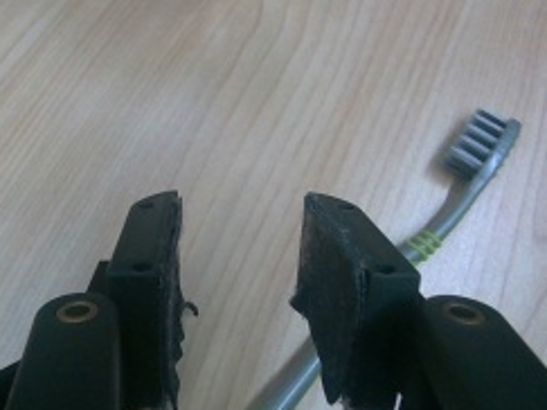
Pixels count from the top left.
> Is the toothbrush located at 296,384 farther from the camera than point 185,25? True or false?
False.
